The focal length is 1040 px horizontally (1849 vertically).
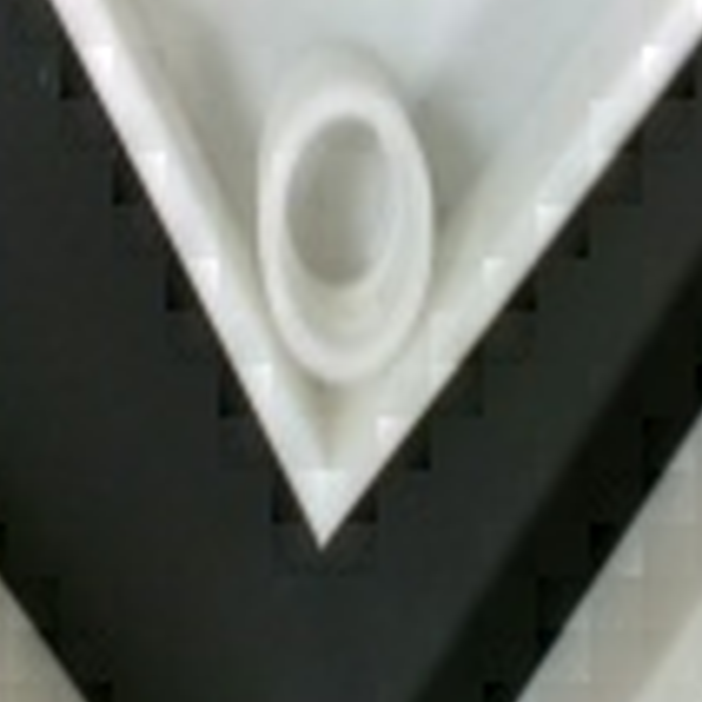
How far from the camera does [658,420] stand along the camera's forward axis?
0.245m

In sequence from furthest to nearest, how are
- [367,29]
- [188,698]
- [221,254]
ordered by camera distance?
1. [188,698]
2. [367,29]
3. [221,254]

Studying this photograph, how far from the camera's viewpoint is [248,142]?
21.8cm

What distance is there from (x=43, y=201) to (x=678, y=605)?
143mm

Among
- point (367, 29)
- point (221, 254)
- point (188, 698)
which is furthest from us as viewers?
point (188, 698)

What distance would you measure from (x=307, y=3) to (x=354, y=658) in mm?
87

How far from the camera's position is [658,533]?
24.1 cm

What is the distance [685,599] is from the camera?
0.738ft

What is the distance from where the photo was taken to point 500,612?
249mm

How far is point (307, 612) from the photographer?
0.243 m

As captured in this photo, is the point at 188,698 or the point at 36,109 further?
the point at 188,698

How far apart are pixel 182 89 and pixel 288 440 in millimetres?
47

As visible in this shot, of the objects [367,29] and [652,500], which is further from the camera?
[652,500]

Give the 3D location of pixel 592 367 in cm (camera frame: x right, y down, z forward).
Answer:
(5.6, 0.2, 24.0)

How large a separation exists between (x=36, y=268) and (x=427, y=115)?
0.271 ft

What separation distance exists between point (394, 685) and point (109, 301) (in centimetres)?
8.3

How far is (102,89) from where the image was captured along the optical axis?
0.616ft

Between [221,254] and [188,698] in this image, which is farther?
[188,698]

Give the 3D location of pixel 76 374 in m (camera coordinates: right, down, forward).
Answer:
(-0.058, 0.003, 0.226)

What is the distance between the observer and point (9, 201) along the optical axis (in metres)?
0.219

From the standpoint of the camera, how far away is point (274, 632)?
24.3 cm

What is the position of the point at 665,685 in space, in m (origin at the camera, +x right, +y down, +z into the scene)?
(0.068, 0.041, 0.224)

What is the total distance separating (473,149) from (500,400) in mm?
36
